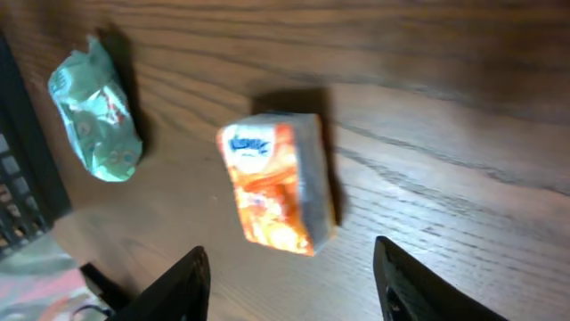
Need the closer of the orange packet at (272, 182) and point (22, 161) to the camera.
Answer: the orange packet at (272, 182)
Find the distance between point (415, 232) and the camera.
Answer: approximately 14.3 cm
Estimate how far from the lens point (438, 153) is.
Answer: approximately 12.2 cm
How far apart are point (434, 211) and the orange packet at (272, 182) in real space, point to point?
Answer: approximately 7.7 cm
